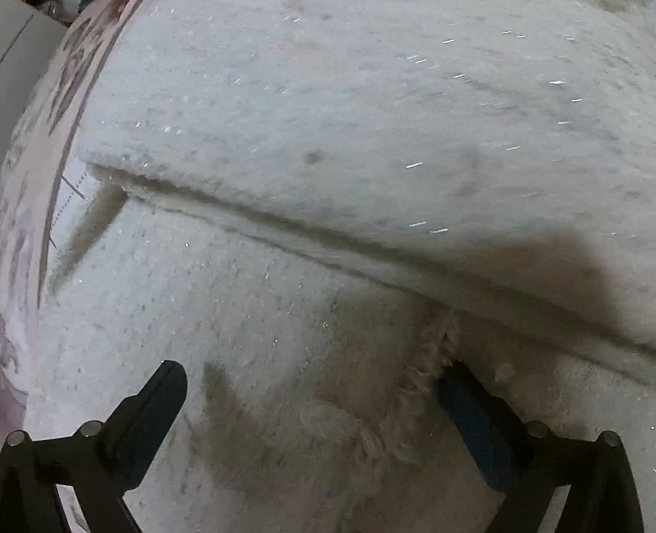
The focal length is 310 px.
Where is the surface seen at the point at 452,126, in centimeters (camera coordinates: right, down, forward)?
(5.5, -6.1, 11.7)

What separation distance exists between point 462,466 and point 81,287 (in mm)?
261

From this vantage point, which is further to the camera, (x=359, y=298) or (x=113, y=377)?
(x=113, y=377)

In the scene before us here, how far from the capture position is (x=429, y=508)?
0.314 feet

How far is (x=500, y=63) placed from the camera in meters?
0.112

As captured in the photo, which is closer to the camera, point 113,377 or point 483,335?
point 483,335

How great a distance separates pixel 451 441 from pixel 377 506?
0.144 ft

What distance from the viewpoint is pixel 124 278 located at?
0.162 meters

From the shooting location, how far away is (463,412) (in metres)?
0.085

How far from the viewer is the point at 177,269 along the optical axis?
0.149 m

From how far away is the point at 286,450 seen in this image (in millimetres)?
118

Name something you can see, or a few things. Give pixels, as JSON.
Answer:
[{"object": "patterned bedspread", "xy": [13, 294]}, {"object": "white fluffy garment", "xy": [359, 131]}]

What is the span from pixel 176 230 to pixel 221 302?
5.2 centimetres

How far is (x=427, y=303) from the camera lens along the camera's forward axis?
111 millimetres

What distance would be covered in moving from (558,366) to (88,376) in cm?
27.0

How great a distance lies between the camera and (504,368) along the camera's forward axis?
99 millimetres

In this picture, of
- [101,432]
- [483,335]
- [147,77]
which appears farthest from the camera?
[147,77]

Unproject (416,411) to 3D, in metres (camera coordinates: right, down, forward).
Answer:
(0.034, 0.055, 0.105)
